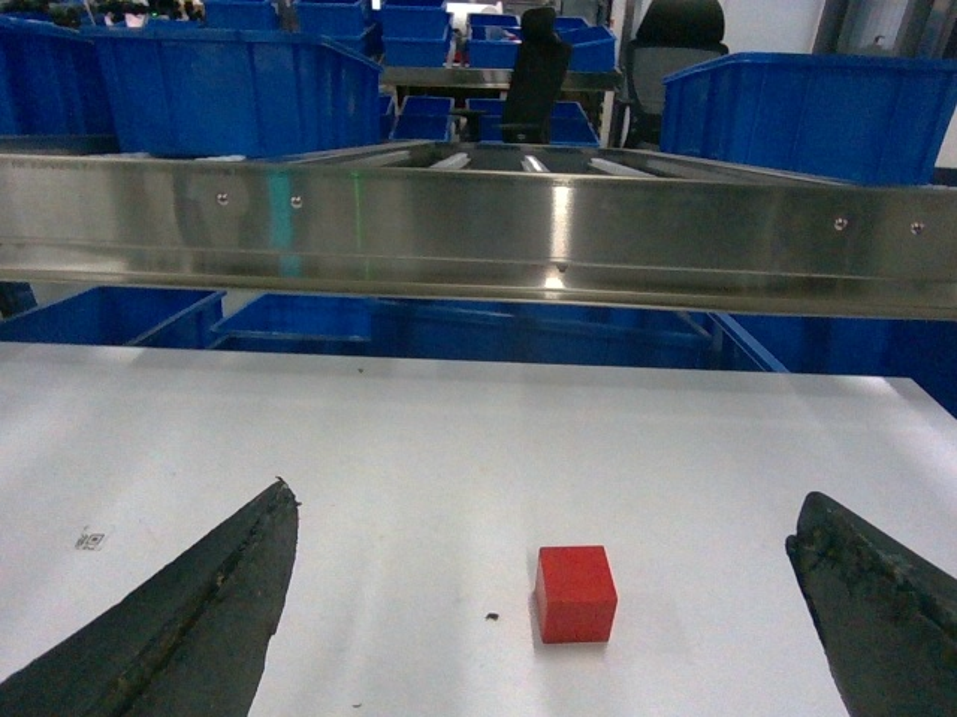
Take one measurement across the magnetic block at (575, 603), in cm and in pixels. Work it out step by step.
Physical span ≈ 4.8 cm
Opposite edges: (574, 545), (577, 642)
Apparent span = sqrt((577 - 574)^2 + (642 - 545)^2) = 97 px
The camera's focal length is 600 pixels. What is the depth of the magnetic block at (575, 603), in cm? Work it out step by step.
Depth = focal length * physical span / apparent span = 600 * 4.8 / 97 = 29.7 cm
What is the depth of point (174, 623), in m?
0.068
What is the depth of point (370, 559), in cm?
35.4
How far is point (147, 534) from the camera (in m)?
0.365
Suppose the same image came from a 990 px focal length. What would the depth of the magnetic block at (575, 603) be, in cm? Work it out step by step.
Depth = focal length * physical span / apparent span = 990 * 4.8 / 97 = 49.0 cm
